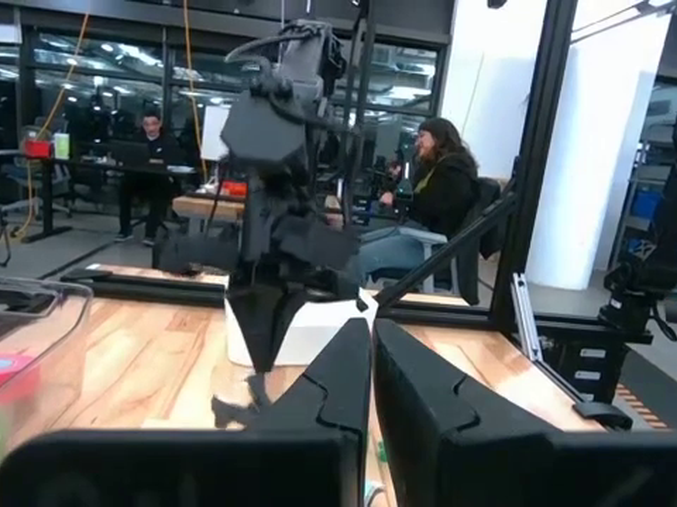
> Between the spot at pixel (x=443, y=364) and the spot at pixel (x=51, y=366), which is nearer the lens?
The nearer one is the spot at pixel (x=443, y=364).
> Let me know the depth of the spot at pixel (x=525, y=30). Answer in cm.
Looks like 412.9 cm.
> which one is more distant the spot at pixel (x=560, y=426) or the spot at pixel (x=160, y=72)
The spot at pixel (x=160, y=72), I'd say.
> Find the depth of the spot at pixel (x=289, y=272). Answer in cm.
I'd estimate 38.6 cm.
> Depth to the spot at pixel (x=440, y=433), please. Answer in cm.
The spot at pixel (x=440, y=433) sits about 6.0 cm away.
